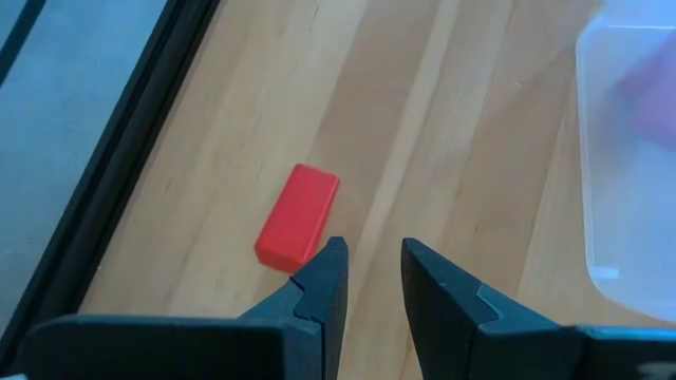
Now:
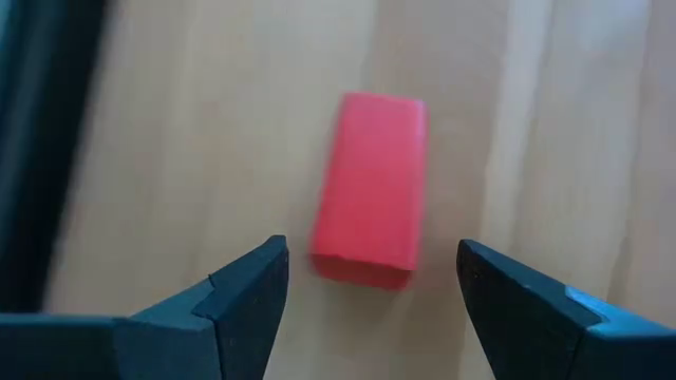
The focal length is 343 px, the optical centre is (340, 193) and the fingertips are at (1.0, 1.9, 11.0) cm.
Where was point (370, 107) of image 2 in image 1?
[308, 174]
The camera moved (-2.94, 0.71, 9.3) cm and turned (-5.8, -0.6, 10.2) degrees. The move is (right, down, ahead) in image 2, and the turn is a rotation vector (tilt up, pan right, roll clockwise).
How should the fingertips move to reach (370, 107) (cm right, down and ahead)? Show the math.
Same point in image 1: (308, 174)
Lens distortion: small
Corrected for the turn = (308, 174) rotated by (5.8, 0.6, -10.2) degrees = (305, 145)
Shift in x = 305 − 370 = -65 px
Pixels from centre = 305 − 340 = -35 px
Depth = (focal length × move right − pixels from centre × move ahead) ÷ shift = (343 × (-2.94) − (-35) × 9.3) ÷ (-65) = (-1008.42 − (-325.5)) ÷ (-65) = -682.92 ÷ (-65) = 10.5 cm
Right of the camera = (x − centre x) × depth ÷ focal length = (370 − 340) × 10.5 ÷ 343 = 0.9 cm
Down from the camera = (y − centre y) × depth ÷ focal length = (107 − 193) × 10.5 ÷ 343 = -2.6 cm
Offset = (right, down, depth) − fingertips = (0.9, -2.6, 10.5) − (1.0, 1.9, 11.0) = (-0.1, -4.5, -0.5) cm
Between the fingers? no
